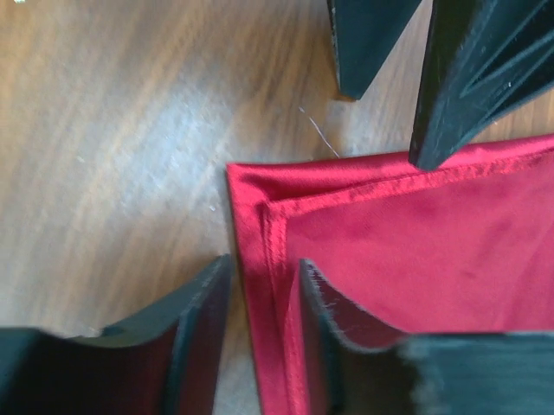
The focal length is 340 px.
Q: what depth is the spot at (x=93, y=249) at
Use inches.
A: 5.5 in
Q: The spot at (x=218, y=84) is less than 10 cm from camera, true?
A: nope
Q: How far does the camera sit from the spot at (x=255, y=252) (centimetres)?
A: 15.5 cm
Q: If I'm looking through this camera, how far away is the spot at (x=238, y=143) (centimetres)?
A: 16.0 cm
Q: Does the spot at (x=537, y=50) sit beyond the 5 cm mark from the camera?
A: yep
